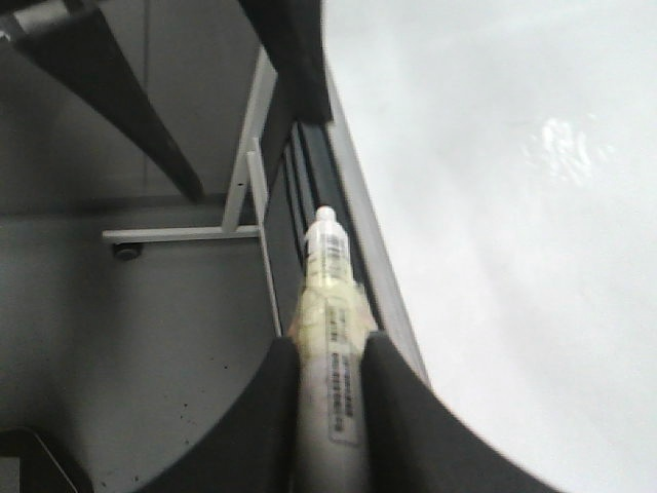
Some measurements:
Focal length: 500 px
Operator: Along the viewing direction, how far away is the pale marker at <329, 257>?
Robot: About 147 mm from the camera.
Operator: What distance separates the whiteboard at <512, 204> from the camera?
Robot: I'd estimate 338 mm.
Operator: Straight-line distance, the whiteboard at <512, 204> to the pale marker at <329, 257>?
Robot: Roughly 228 mm in a straight line.
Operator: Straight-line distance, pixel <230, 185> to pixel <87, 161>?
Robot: Roughly 304 mm.
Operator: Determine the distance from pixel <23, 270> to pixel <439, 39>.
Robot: Estimated: 1089 mm.
